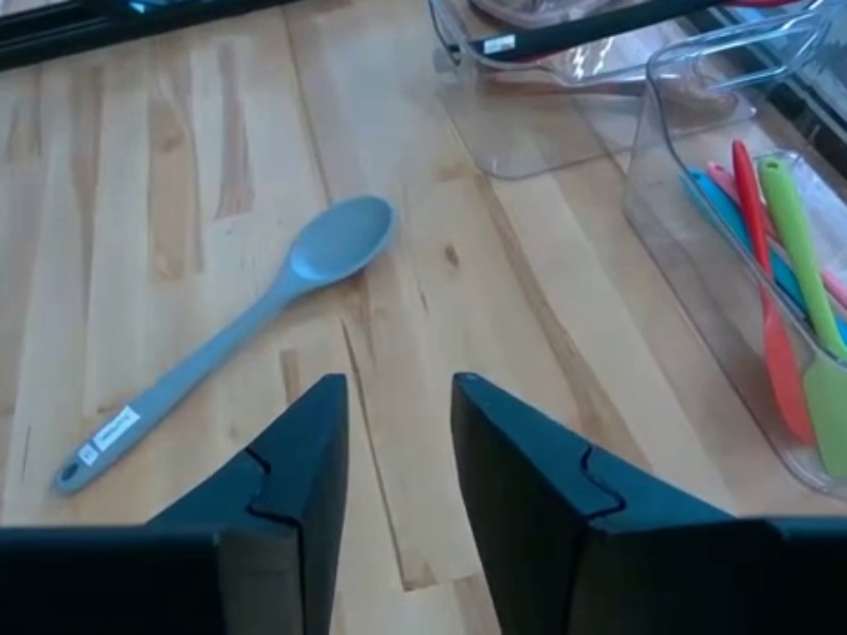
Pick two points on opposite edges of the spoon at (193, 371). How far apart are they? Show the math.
True size: about 27.9 cm
Edge pixels: (58, 492), (386, 201)
Size in the image = sqrt((386 - 58)^2 + (492 - 201)^2) = 438 px
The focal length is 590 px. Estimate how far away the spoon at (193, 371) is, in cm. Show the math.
Depth = focal length * true size / size in the image = 590 * 27.9 / 438 = 37.6 cm
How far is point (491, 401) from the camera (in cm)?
9.2
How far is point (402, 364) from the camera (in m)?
0.367
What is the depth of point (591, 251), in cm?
39.6
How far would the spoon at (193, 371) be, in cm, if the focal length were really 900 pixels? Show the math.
Depth = focal length * true size / size in the image = 900 * 27.9 / 438 = 57.3 cm
